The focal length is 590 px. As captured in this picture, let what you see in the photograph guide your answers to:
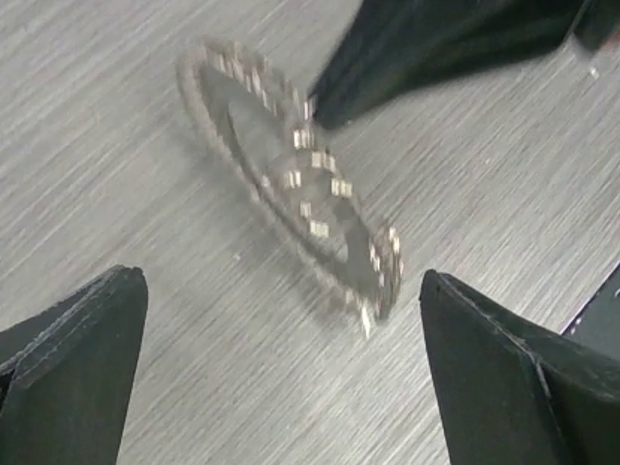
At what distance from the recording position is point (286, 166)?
0.205 m

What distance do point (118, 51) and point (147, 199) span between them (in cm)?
10.2

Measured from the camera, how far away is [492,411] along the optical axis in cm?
10.0

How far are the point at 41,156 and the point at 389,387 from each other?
0.252 meters

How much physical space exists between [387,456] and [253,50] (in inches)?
10.47

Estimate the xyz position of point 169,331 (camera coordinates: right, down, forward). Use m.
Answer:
(-0.081, 0.057, 0.340)

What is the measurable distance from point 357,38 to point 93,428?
120 mm

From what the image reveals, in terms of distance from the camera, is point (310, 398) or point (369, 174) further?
point (369, 174)

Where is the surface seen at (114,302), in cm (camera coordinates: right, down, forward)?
(-4.1, 1.5, 12.3)

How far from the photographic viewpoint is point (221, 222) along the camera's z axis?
35.8cm

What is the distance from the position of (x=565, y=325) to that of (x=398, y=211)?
12.6cm

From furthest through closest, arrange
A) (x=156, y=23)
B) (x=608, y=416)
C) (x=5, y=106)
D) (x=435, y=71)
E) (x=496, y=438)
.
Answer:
(x=156, y=23), (x=5, y=106), (x=435, y=71), (x=496, y=438), (x=608, y=416)

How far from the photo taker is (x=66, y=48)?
1.210 ft

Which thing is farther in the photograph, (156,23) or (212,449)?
(156,23)

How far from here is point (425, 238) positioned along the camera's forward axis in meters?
0.372

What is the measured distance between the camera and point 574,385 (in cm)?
7.3

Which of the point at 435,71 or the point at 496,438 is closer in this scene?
the point at 496,438

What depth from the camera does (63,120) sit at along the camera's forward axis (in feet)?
1.177

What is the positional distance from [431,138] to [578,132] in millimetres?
106

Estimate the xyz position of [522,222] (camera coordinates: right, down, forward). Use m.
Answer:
(0.137, -0.007, 0.383)

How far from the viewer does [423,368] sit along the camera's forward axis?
35.4 centimetres

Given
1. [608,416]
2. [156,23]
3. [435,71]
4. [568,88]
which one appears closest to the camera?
[608,416]

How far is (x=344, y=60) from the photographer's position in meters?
0.171
